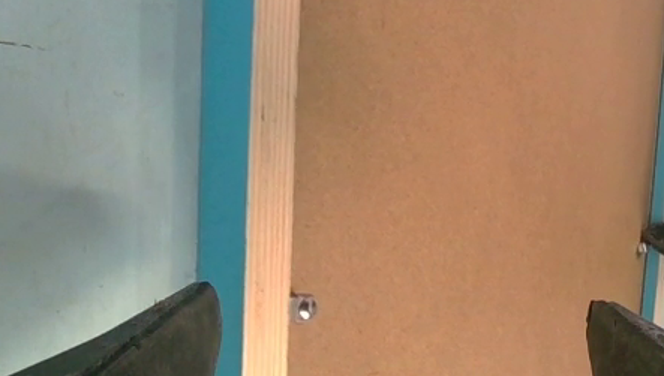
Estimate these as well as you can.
**Question:** how far away is the spot at pixel (579, 96) from the camera in this shot
**Answer:** Around 324 millimeters.

**Question:** how far away is the spot at pixel (111, 258) from the camera in this shot
**Answer:** Around 160 millimeters.

**Question:** how far away is the spot at pixel (108, 261) from the camera in this shot
**Answer:** Around 159 millimeters.

**Question:** how far away is the spot at pixel (583, 143) from the camera in this shot
**Answer:** Around 330 millimeters.

**Question:** how far away is the spot at pixel (102, 78) from the camera in this shot
**Answer:** Around 157 millimeters.

**Question:** how far away is the spot at pixel (303, 152) from the camera in this shot
**Answer:** Around 196 millimeters.

